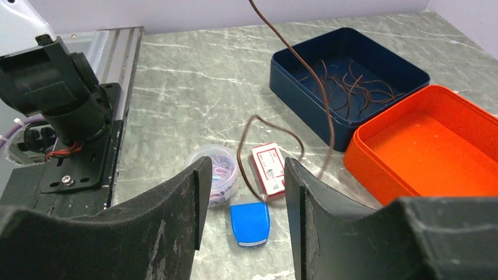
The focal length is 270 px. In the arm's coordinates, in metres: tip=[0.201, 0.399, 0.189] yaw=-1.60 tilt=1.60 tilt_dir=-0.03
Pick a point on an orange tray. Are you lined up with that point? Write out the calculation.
Orange tray: at (432, 150)
Spot straight below the gripper: (246, 261)
Gap right in the picture ≈ 0.262 m
Gap up in the picture ≈ 0.148 m
Picture right, in the arm's axes = (cos(yaw), sin(yaw)) = (cos(-1.60), sin(-1.60)) = (-0.029, -1.000)
Picture up, in the arm's axes = (-sin(yaw), cos(yaw)) = (1.000, -0.029)
Move = gap right * picture right + gap up * picture up = 0.262 * (-0.029, -1.000) + 0.148 * (1.000, -0.029) = (0.140, -0.266) m
Goal = tip + move = (0.201, 0.399) + (0.140, -0.266) = (0.341, 0.133) m
Length of the move = sqrt(0.140^2 + (-0.266)^2) = 0.301 m
Lined up (within 0.02 m)? 0.301 >= 0.02, so no
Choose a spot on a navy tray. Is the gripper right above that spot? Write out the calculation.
Navy tray: at (342, 47)
Spot straight below the gripper: (246, 261)
Gap right in the picture ≈ 0.173 m
Gap up in the picture ≈ 0.376 m
Picture right, in the arm's axes = (cos(yaw), sin(yaw)) = (cos(-1.60), sin(-1.60)) = (-0.029, -1.000)
Picture up, in the arm's axes = (-sin(yaw), cos(yaw)) = (1.000, -0.029)
Move = gap right * picture right + gap up * picture up = 0.173 * (-0.029, -1.000) + 0.376 * (1.000, -0.029) = (0.371, -0.184) m
Goal = tip + move = (0.201, 0.399) + (0.371, -0.184) = (0.572, 0.215) m
Length of the move = sqrt(0.371^2 + (-0.184)^2) = 0.414 m
Lined up (within 0.02 m)? 0.414 >= 0.02, so no
